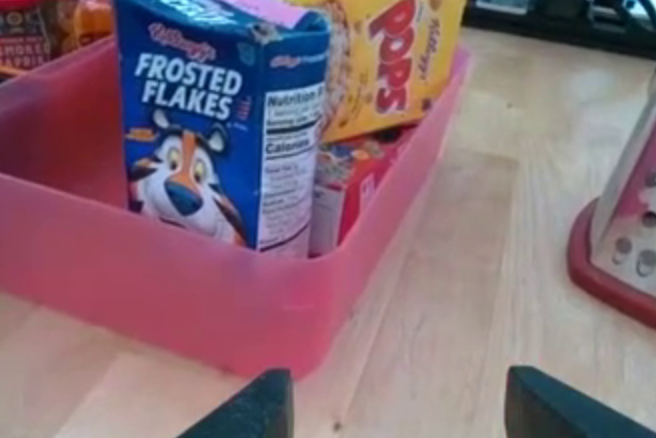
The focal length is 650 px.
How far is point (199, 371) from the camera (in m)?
0.26
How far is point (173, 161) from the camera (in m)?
0.26
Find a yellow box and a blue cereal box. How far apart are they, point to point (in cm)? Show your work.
Yellow box: at (391, 1), depth ≈ 30.2 cm
Blue cereal box: at (221, 49), depth ≈ 22.2 cm
Gap in the image plane ≈ 8.3 cm
Depth gap = 30.2 − 22.2 = 8.0 cm
Distance = √(gap in the image plane² + depth gap²) = √(8.3² + 8.0²) = 11.5 cm
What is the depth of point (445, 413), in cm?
25.4
